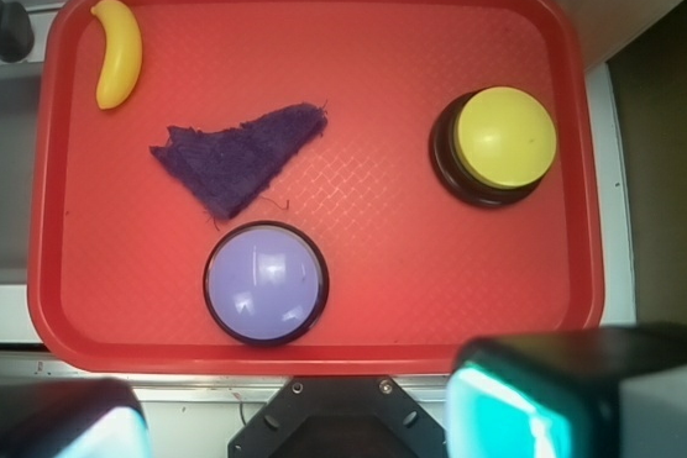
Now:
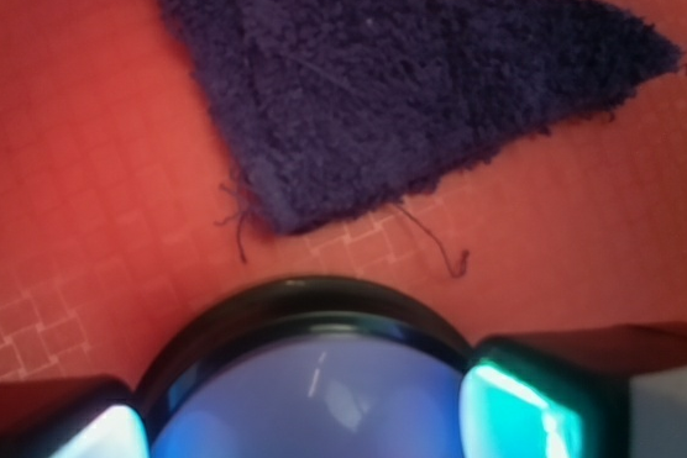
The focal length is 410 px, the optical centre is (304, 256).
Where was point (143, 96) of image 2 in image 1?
[172, 198]
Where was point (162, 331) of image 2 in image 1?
[205, 262]
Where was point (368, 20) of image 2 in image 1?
[221, 154]
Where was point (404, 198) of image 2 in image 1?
[260, 193]
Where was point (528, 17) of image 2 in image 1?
[269, 126]
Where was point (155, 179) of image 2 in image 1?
[185, 220]
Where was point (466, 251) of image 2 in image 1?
[288, 200]
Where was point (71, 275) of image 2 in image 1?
[172, 257]
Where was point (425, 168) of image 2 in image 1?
[258, 183]
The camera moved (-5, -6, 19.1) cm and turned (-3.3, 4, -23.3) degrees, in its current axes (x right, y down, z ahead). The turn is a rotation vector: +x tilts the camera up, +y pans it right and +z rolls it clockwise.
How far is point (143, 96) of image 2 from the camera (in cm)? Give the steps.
In image 1: (172, 198)
Lens distortion: small
With the camera's turn undone = (172, 198) rotated by (3.3, -4, 23.3) degrees = (179, 117)
Parallax in x = 179 − 143 = 36 px
Pixels from centre = 179 − 304 = -125 px
Depth = (focal length × move right − pixels from centre × move ahead) / parallax = (410 × (-5) − (-125) × 19.1) / 36 = (-2050 − (-2387.5)) / 36 = 337.5 / 36 = 9.4 cm
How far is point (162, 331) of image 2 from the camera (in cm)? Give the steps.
In image 1: (205, 262)
Lens distortion: small
With the camera's turn undone = (205, 262) rotated by (3.3, -4, 23.3) degrees = (185, 192)
Parallax in y = 192 − 331 = -139 px
Pixels from centre = 192 − 256 = -64 px
Depth = (focal length × move down − pixels from centre × move ahead) / parallax = (410 × (-6) − (-64) × 19.1) / (-139) = (-2460 − (-1222.4)) / (-139) = -1237.6 / (-139) = 8.9 cm
